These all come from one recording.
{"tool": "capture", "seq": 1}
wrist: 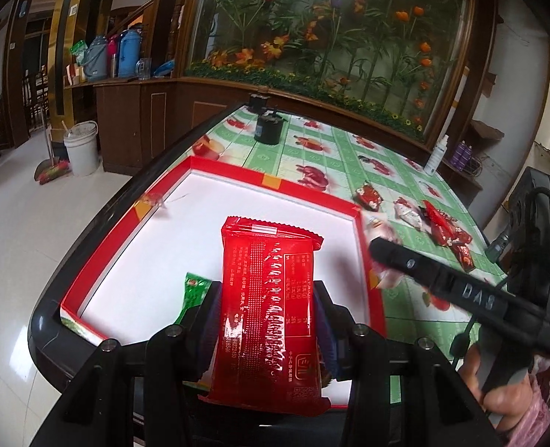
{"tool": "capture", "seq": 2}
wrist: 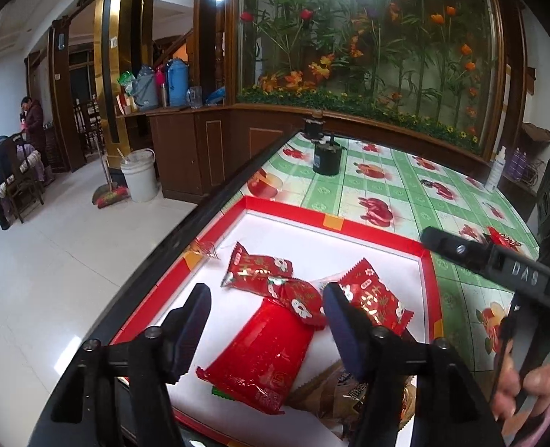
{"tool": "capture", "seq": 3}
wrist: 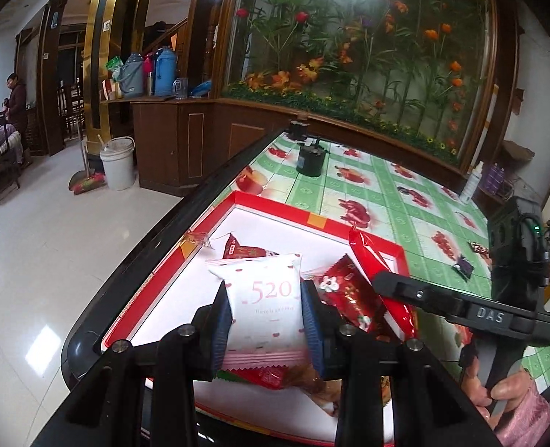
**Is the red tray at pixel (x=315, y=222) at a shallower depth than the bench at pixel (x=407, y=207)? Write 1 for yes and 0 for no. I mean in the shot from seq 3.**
1

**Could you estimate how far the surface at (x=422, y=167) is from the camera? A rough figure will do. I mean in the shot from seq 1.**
Maybe 746mm.

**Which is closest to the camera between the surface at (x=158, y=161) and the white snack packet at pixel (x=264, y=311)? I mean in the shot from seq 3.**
The white snack packet at pixel (x=264, y=311), by the look of it.

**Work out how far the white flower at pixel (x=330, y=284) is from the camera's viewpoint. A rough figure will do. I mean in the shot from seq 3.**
Looks like 194mm.

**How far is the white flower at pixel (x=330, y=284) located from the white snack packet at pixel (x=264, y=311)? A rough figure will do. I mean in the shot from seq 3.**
They're about 105mm apart.

